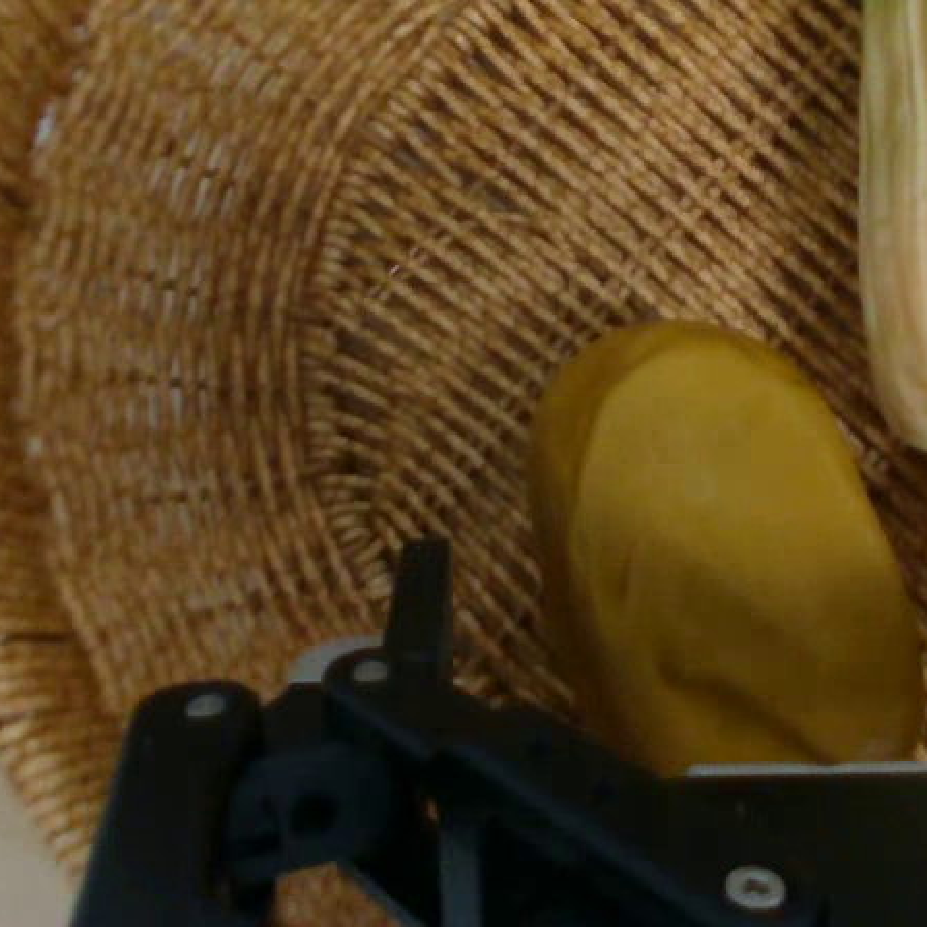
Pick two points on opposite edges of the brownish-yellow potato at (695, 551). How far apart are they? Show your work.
Physical span ≈ 5.5 cm
Endpoints: (542, 571), (881, 528)
Span in the image = sqrt((881 - 542)^2 + (571 - 528)^2) = 342 px
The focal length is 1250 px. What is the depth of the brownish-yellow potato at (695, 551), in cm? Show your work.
Depth = focal length * physical span / span in the image = 1250 * 5.5 / 342 = 20.1 cm
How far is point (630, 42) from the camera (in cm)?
24.5
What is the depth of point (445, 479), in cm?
24.2
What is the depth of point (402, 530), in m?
0.241
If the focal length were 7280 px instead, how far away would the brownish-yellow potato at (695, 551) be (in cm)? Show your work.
Depth = focal length * physical span / span in the image = 7280 * 5.5 / 342 = 117.1 cm
